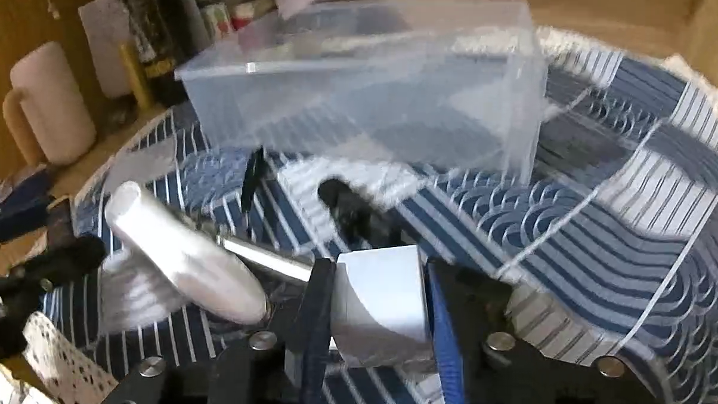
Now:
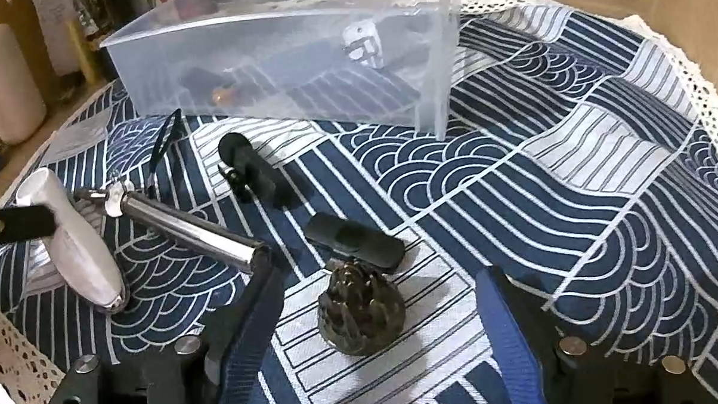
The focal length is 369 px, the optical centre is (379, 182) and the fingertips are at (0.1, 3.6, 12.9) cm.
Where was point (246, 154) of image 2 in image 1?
[352, 200]
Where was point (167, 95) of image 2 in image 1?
[243, 128]
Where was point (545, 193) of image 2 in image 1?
[619, 237]
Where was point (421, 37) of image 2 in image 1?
[500, 85]
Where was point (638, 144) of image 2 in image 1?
[691, 187]
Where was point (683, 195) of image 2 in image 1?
out of view
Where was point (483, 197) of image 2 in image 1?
[569, 241]
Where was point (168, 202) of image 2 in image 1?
[266, 243]
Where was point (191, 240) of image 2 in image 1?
[298, 282]
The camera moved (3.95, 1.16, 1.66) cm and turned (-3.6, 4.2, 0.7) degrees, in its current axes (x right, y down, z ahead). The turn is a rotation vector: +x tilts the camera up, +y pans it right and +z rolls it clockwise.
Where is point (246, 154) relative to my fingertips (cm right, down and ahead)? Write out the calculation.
In image 1: (352, 200)
Lens distortion: small
Without the rotation = (352, 200) rotated by (3.6, -4.2, -0.7) degrees = (325, 177)
Shift in x = 325 − 246 = 79 px
Pixels from centre = 325 − 379 = -54 px
Depth = (focal length × move right − pixels from centre × move ahead) / shift = (369 × 3.95 − (-54) × 1.66) / 79 = (1457.55 − (-89.64)) / 79 = 1547.19 / 79 = 19.6 cm
Right of the camera ≈ -7.4 cm
Down from the camera ≈ -1.5 cm
From the fingertips = (right, down, depth) − fingertips = (-7.4, -1.5, 19.6) − (0.1, 3.6, 12.9) = (-7.5, -5.1, 6.7) cm
Between the fingers? no
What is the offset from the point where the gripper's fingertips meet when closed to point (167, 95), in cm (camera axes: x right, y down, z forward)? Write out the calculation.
In image 1: (243, 128)
Lens distortion: too large to triangulate
Depth by eye ≈ 23.5 cm
Right of the camera ≈ -15.7 cm
Down from the camera ≈ -6.5 cm
From the fingertips = (right, down, depth) − fingertips = (-15.7, -6.5, 23.5) − (0.1, 3.6, 12.9) = (-15.8, -10.1, 10.6) cm
Between the fingers? no
